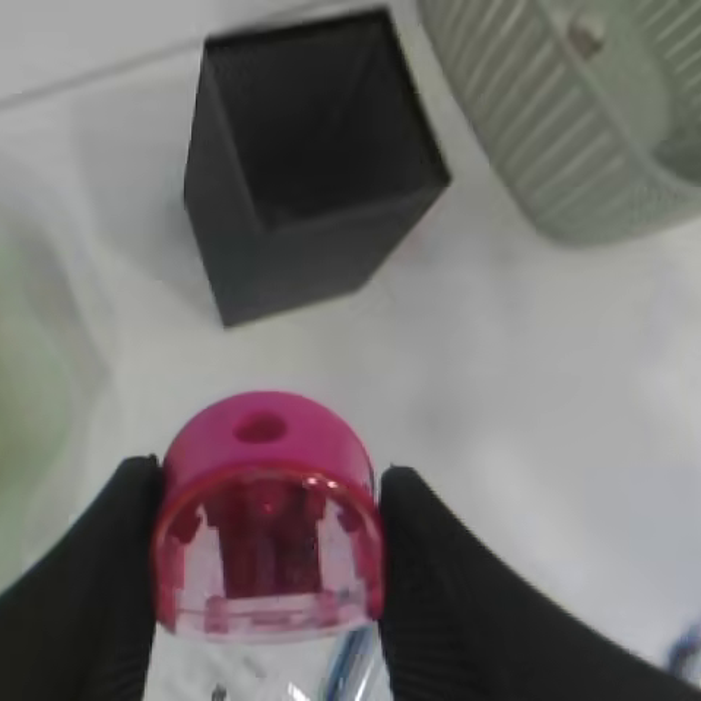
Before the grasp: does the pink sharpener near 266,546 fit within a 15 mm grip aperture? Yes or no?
no
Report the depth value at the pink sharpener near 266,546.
0.11 m.
